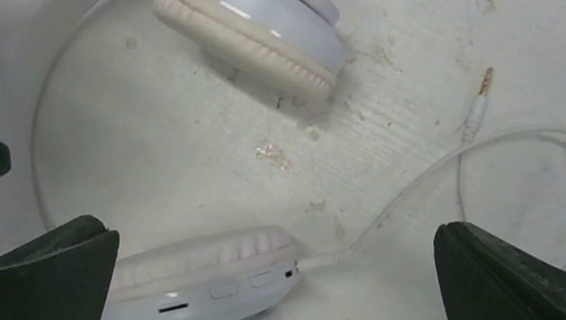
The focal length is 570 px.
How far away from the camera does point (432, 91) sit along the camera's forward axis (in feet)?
0.937

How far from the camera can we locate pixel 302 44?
0.231m

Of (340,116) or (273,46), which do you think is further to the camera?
(340,116)

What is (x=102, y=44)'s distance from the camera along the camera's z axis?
12.34 inches

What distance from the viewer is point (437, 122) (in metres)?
0.284

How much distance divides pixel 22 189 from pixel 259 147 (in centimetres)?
13.6

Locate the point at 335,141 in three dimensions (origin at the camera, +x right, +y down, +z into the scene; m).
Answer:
(0.027, -0.010, 0.291)

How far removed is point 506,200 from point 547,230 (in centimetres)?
2.4

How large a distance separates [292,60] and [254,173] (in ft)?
0.271

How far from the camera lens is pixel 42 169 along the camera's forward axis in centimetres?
31.4

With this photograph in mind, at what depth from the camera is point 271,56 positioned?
0.747 feet

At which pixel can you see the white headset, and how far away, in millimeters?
[250,31], 224 millimeters

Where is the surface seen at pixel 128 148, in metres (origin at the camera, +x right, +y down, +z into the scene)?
(-0.084, -0.006, 0.307)

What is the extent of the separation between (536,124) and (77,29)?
25.0 centimetres

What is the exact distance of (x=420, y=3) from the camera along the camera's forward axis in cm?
28.9

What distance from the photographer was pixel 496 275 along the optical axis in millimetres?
108

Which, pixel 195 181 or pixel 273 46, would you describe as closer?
pixel 273 46

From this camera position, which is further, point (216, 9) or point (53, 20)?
point (53, 20)

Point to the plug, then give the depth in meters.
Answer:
(483, 86), 0.278 meters
